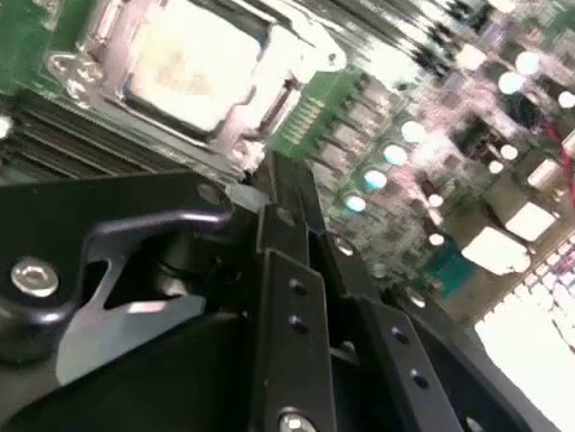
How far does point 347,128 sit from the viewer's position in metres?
0.218

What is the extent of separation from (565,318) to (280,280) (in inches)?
6.25

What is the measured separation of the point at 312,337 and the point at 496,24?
154mm

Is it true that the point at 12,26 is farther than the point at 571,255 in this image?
No

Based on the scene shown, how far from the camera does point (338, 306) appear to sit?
10.5 centimetres

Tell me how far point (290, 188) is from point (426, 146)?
0.110 m

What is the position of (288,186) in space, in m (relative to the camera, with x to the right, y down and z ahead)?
(0.000, -0.008, 0.142)

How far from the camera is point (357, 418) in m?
0.080

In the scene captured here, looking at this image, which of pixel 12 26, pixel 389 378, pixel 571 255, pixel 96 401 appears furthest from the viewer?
pixel 571 255

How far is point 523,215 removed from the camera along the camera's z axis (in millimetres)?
222

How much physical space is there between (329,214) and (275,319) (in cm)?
16.9

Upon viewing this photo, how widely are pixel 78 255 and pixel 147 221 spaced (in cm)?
1.9

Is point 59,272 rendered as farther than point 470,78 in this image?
No

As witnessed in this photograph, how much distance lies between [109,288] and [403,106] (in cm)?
16.1

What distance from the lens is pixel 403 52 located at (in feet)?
0.678

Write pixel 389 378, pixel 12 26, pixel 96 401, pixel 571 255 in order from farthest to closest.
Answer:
pixel 571 255 → pixel 12 26 → pixel 389 378 → pixel 96 401

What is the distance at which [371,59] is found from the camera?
0.686 feet

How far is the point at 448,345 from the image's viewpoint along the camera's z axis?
0.106 metres

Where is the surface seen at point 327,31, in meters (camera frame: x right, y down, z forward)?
(0.015, -0.071, 0.201)

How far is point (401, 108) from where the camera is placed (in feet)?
0.725

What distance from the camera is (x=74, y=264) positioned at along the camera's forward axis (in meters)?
0.075

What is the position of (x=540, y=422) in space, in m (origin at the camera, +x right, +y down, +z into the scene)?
(0.044, 0.036, 0.094)

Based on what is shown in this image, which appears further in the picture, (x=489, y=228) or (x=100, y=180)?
(x=489, y=228)
